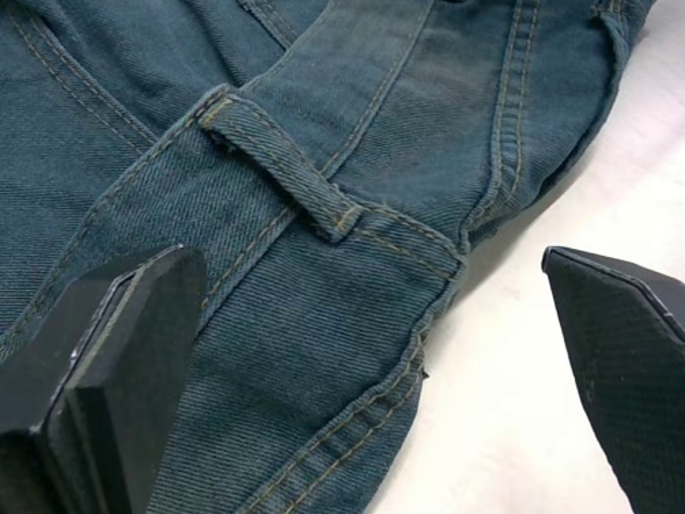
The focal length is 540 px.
In camera coordinates, pixel (481, 165) has a depth of seventeen centimetres.
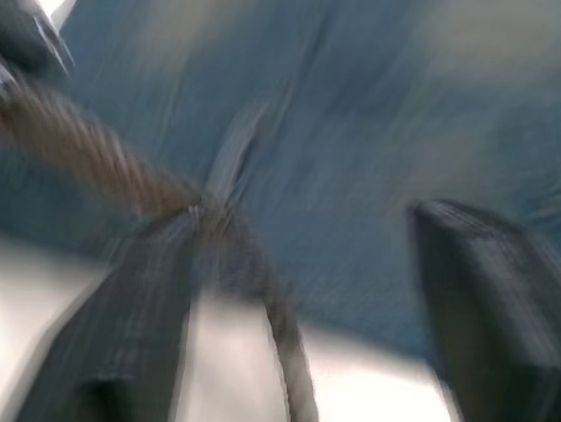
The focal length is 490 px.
In camera coordinates, pixel (43, 359) has a depth of seven centimetres.
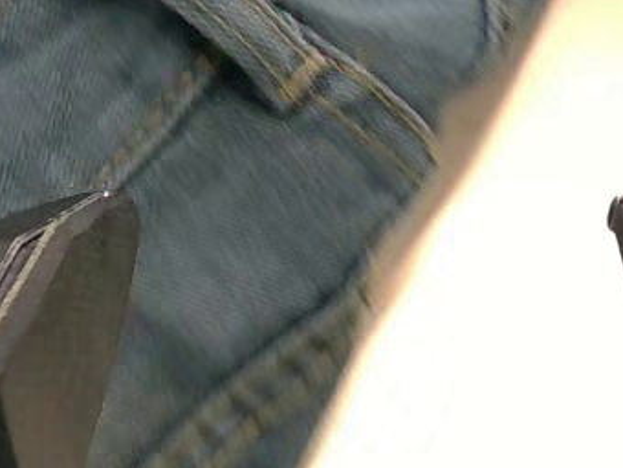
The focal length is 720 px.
In camera coordinates, pixel (477, 61) has a depth of eighteen centimetres.
